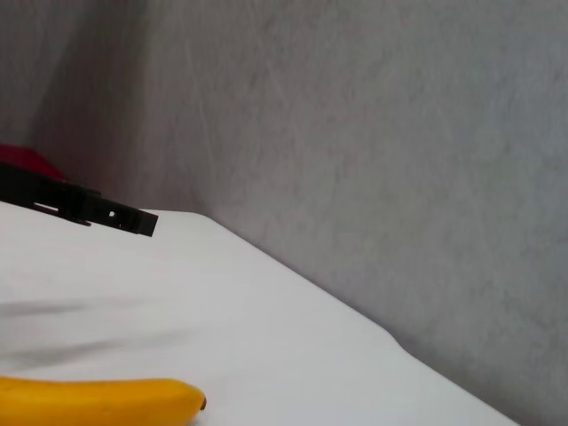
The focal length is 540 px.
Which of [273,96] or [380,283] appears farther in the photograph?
[273,96]

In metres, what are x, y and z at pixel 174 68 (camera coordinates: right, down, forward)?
(-0.233, -0.293, 1.089)

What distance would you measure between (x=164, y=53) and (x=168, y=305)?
69.8 cm

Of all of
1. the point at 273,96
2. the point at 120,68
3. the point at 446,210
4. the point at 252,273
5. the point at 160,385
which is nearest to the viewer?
the point at 160,385

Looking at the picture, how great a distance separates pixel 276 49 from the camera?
0.881m

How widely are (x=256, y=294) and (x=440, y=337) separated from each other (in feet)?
0.770

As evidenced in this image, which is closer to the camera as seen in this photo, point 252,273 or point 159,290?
point 159,290

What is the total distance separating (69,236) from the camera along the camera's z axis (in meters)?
0.678

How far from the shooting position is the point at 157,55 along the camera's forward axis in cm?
113.4

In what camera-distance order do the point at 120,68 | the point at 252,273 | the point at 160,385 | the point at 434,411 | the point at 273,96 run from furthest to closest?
the point at 120,68
the point at 273,96
the point at 252,273
the point at 434,411
the point at 160,385

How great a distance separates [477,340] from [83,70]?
1170 millimetres

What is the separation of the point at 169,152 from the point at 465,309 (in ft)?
2.236

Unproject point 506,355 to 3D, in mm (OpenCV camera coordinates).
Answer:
(241, 158, 605)

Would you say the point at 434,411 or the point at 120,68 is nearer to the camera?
the point at 434,411

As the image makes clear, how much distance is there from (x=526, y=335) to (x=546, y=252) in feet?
0.307

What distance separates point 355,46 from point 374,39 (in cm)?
3.2

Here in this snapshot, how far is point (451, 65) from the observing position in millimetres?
666

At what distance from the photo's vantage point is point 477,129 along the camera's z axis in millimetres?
639

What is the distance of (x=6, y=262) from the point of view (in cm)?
55.8

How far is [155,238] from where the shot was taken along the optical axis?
78.0 cm

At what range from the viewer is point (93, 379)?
16.45 inches

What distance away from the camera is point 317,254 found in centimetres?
80.8

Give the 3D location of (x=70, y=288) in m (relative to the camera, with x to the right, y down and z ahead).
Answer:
(-0.221, 0.075, 0.545)
